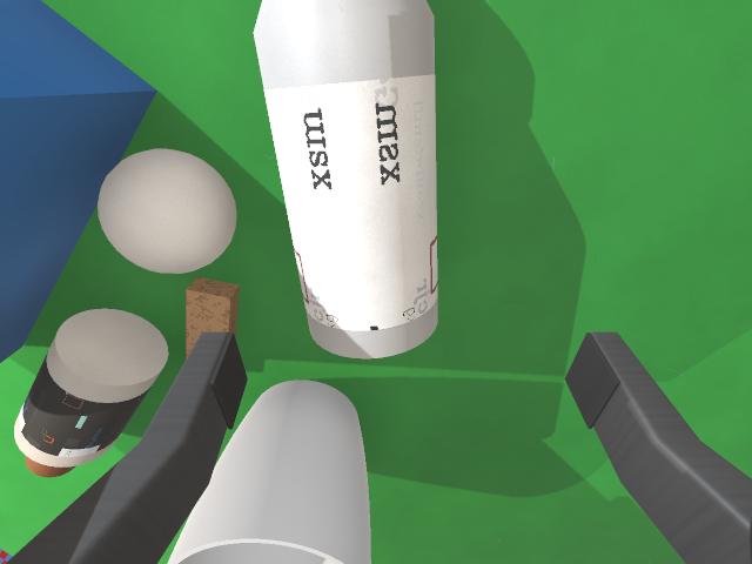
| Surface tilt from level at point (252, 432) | 83 degrees |
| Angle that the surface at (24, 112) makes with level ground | 90 degrees |
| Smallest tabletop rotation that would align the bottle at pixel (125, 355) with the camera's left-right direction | 53 degrees |
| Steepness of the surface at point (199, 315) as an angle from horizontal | 0 degrees |
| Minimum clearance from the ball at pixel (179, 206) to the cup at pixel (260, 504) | 0.10m |
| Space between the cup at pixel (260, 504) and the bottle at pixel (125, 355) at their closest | 0.06m |
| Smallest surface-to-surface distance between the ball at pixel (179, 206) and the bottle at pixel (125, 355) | 0.06m |
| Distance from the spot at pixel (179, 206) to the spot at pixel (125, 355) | 0.11m |
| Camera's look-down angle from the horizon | 63 degrees |
